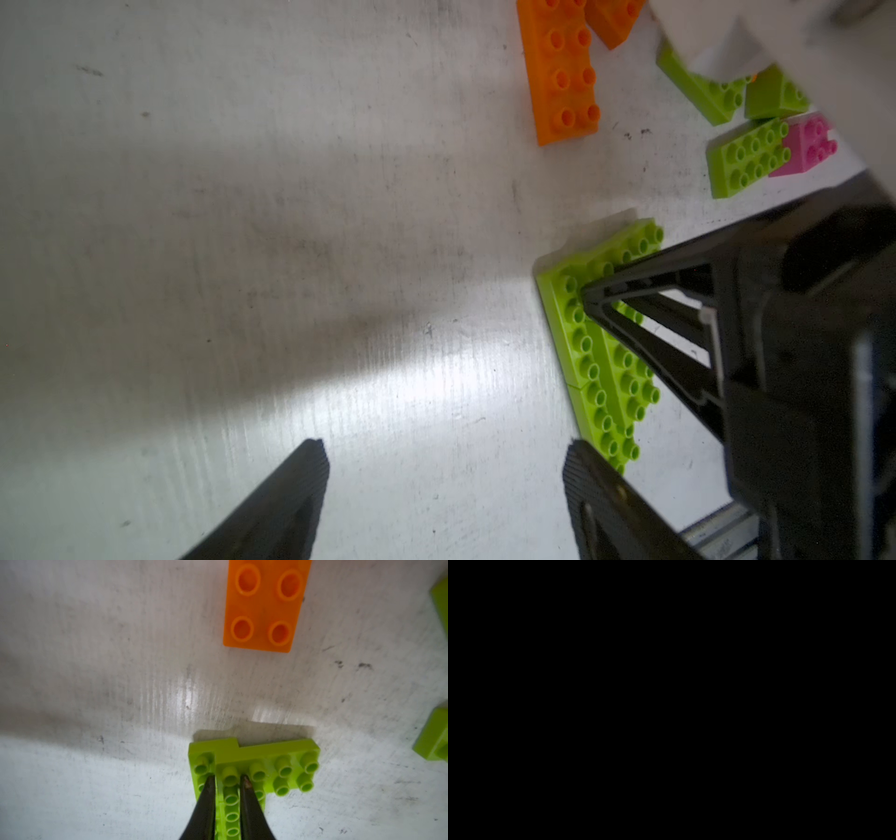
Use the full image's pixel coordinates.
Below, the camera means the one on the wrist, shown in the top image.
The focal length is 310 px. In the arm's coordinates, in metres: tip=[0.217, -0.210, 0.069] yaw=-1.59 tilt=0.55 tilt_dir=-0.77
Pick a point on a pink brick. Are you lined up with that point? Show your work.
Pink brick: pixel (808, 146)
Spot straight below the gripper: (399, 384)
Offset right in the image ≈ 0.273 m
Offset up in the image ≈ 0.125 m
Image right, in the arm's axes = (cos(yaw), sin(yaw)) = (cos(-1.59), sin(-1.59)) = (-0.019, -1.000)
Image up, in the arm's axes = (-sin(yaw), cos(yaw)) = (1.000, -0.019)
Move = offset right × image right + offset up × image up = 0.273 × (-0.019, -1.000) + 0.125 × (1.000, -0.019) = (0.120, -0.275) m
Goal = tip + move = (0.217, -0.210) + (0.120, -0.275) = (0.337, -0.485) m
Distance to move = √(0.120² + (-0.275)²) = 0.300 m
Lined up (within 0.02 m)? 0.300 ≥ 0.02, so no
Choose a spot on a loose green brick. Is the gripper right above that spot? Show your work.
Loose green brick: pixel (743, 162)
Spot straight below the gripper: (399, 384)
Offset right in the image ≈ 0.214 m
Offset up in the image ≈ 0.111 m
Image right, in the arm's axes = (cos(yaw), sin(yaw)) = (cos(-1.59), sin(-1.59)) = (-0.019, -1.000)
Image up, in the arm's axes = (-sin(yaw), cos(yaw)) = (1.000, -0.019)
Move = offset right × image right + offset up × image up = 0.214 × (-0.019, -1.000) + 0.111 × (1.000, -0.019) = (0.107, -0.216) m
Goal = tip + move = (0.217, -0.210) + (0.107, -0.216) = (0.324, -0.426) m
Distance to move = √(0.107² + (-0.216)²) = 0.241 m
Lined up (within 0.02 m)? 0.241 ≥ 0.02, so no
